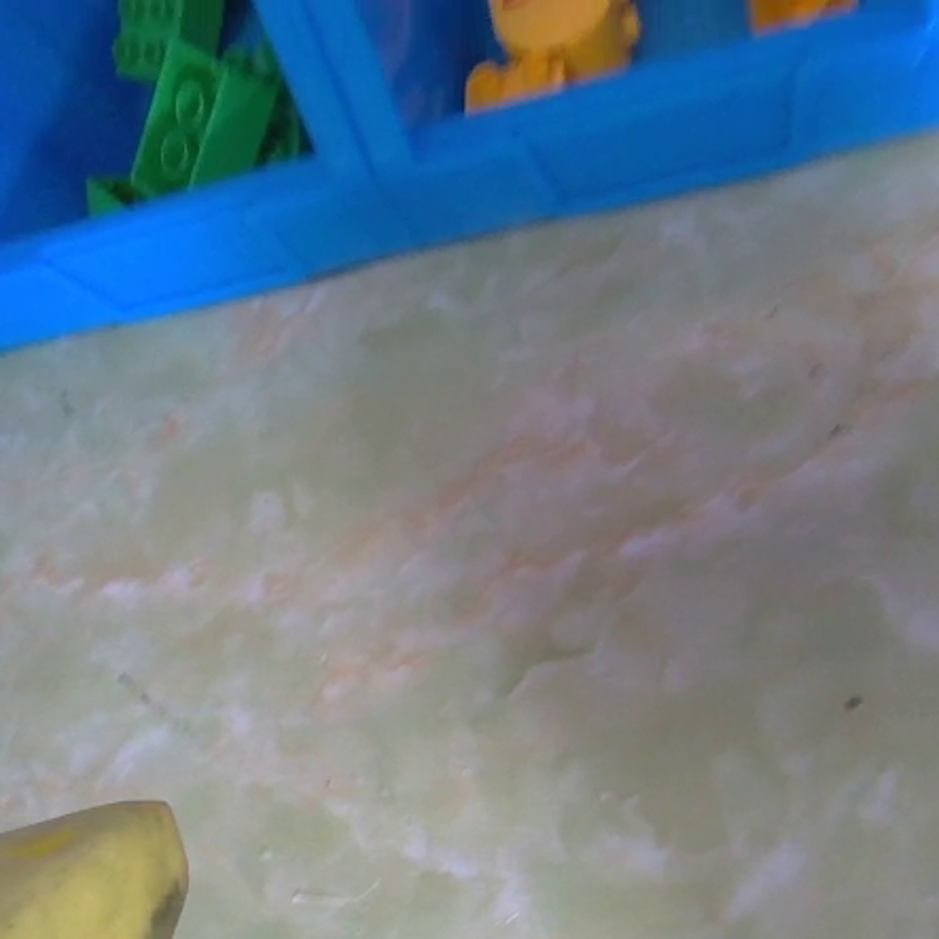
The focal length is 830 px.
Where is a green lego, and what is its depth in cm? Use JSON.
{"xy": [210, 115], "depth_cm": 26.0}
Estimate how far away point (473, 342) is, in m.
0.264
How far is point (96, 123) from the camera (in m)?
0.308
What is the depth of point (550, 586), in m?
0.232
